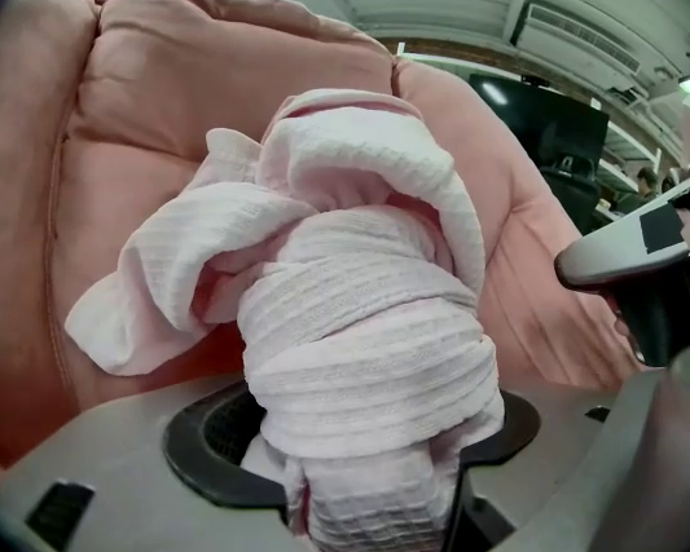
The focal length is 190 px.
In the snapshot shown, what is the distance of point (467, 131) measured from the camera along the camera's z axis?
196mm

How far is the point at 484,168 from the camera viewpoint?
19.3 centimetres

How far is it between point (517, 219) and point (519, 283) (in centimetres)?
8.4

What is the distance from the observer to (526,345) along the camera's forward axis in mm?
162

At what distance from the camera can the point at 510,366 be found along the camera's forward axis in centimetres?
17.2

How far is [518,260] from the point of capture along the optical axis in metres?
0.185

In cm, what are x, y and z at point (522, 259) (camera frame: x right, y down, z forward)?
(20.9, -1.9, 18.1)

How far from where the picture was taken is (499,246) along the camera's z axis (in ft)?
0.680

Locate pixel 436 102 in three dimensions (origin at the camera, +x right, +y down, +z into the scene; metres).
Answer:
(0.127, -0.245, 0.203)

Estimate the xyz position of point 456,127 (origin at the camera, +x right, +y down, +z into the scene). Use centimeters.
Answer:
(14.7, -19.9, 19.9)

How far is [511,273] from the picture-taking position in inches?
7.42

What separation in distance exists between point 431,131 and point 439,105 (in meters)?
0.050

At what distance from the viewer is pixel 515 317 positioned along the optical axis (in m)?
0.176

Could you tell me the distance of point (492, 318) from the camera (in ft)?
0.645
